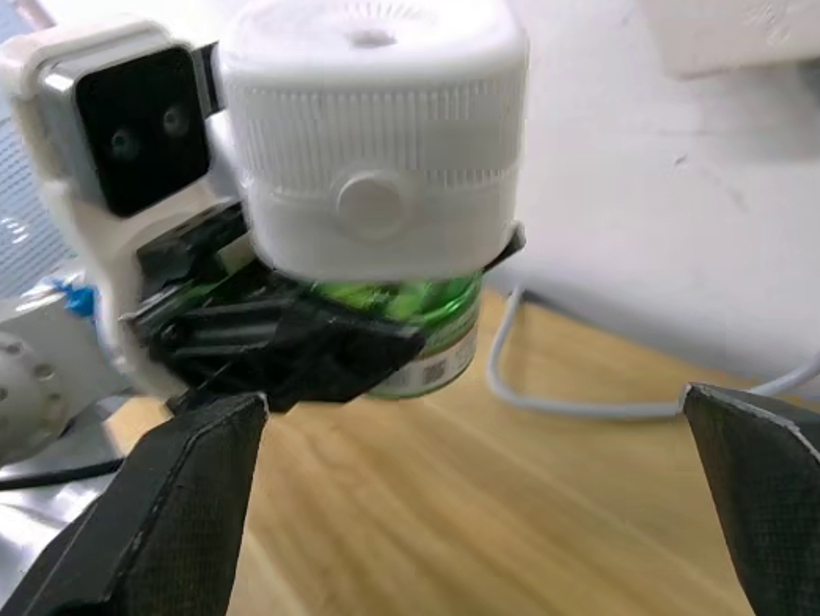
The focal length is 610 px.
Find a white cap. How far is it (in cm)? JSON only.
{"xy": [373, 95], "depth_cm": 9.2}
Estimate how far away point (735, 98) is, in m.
0.23
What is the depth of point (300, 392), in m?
0.15
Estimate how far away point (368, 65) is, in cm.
9.1
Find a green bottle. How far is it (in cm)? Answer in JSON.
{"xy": [450, 313], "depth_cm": 13.3}
